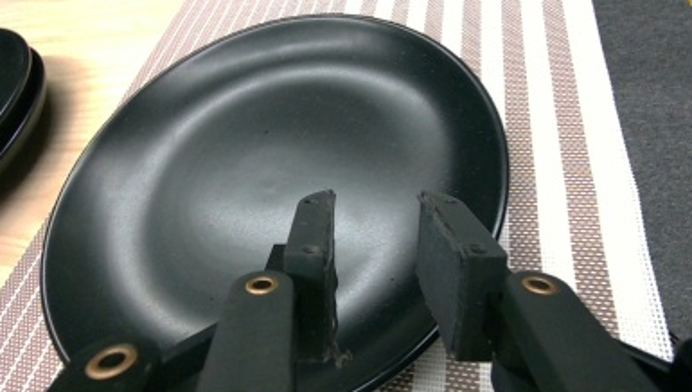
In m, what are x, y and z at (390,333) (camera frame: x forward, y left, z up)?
(0.131, -0.015, -0.046)

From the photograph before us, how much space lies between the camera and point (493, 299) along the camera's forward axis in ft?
0.247

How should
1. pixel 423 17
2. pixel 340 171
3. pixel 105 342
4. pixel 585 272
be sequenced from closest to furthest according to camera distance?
pixel 105 342
pixel 585 272
pixel 340 171
pixel 423 17

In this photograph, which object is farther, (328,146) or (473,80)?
(328,146)

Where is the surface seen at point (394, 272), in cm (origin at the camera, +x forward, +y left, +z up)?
(15.8, -1.9, -3.1)

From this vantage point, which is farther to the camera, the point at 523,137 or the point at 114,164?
the point at 114,164

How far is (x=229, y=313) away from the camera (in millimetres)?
62

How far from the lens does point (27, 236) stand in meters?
0.223

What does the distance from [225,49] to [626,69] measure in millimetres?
1076

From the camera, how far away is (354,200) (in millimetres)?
182

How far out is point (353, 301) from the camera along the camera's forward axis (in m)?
0.156

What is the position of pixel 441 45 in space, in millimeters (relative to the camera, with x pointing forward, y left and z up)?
(190, -46, 73)

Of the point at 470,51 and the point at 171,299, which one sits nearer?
the point at 171,299

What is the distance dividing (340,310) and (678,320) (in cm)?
79.1

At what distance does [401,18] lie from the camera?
25.3 centimetres

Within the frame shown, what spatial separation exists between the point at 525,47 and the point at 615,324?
15.0cm

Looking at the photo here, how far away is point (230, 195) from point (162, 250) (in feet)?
0.137

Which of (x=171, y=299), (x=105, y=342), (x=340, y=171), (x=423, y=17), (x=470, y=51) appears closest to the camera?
(x=105, y=342)

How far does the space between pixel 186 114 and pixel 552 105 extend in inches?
7.86

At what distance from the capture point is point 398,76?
0.671 ft

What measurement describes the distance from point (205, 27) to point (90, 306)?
22.5cm

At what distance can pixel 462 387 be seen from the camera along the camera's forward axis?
137 millimetres

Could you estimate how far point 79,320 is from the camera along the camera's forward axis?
0.513 feet
